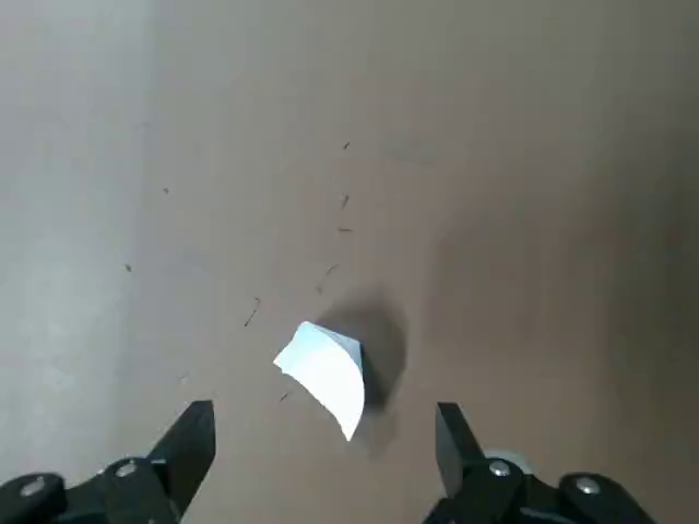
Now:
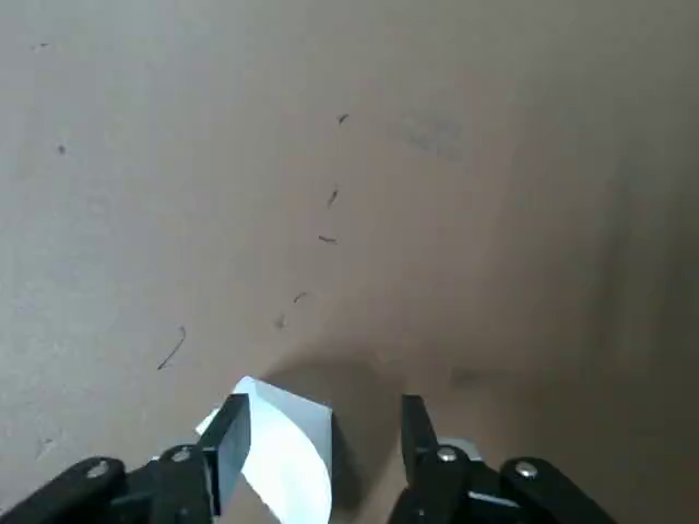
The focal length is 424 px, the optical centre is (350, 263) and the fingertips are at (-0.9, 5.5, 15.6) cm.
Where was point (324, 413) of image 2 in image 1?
[356, 344]
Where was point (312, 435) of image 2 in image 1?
[349, 353]
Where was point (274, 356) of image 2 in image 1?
[318, 310]
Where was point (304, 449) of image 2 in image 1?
[347, 363]
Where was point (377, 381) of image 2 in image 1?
[388, 321]
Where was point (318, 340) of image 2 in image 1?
[346, 296]
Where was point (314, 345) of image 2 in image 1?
[343, 300]
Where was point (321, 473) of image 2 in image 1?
[358, 380]
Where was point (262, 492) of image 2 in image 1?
[316, 393]
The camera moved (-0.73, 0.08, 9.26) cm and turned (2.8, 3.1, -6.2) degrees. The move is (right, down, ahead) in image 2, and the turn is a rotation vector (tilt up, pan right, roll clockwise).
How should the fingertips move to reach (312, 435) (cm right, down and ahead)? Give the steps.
Same point in image 1: (349, 353)
Lens distortion: small
Corrected for the turn = (349, 353) rotated by (-2.8, -3.1, 6.2) degrees = (315, 373)
Parallax in y = 373 - 435 = -62 px
Pixels from centre = 373 - 263 = 110 px
Depth = (focal length * move down - pixels from centre * move ahead) / parallax = (424 * 0.08 - 110 * 9.26) / (-62) = (33.92 - 1018.6) / (-62) = -984.68 / (-62) = 15.9 cm
Right of the camera = (x - centre x) * depth / focal length = (312 - 350) * 15.9 / 424 = -1.4 cm
Down from the camera = (y - centre y) * depth / focal length = (435 - 263) * 15.9 / 424 = 6.5 cm
From the fingertips = (right, down, depth) - fingertips = (-1.4, 6.5, 15.9) - (-0.9, 5.5, 15.6) = (-0.5, 1.0, 0.3) cm
Between the fingers? maybe
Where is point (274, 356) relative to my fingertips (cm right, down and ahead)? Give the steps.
Same point in image 1: (318, 310)
Lens distortion: small
Corrected for the turn = (318, 310) rotated by (-2.8, -3.1, 6.2) degrees = (288, 326)
Parallax in y = 326 - 356 = -30 px
Pixels from centre = 326 - 263 = 63 px
Depth = (focal length * move down - pixels from centre * move ahead) / parallax = (424 * 0.08 - 63 * 9.26) / (-30) = (33.92 - 583.38) / (-30) = -549.46 / (-30) = 18.3 cm
Right of the camera = (x - centre x) * depth / focal length = (274 - 350) * 18.3 / 424 = -3.3 cm
Down from the camera = (y - centre y) * depth / focal length = (356 - 263) * 18.3 / 424 = 4.0 cm
From the fingertips = (right, down, depth) - fingertips = (-3.3, 4.0, 18.3) - (-0.9, 5.5, 15.6) = (-2.4, -1.5, 2.7) cm
Between the fingers? no
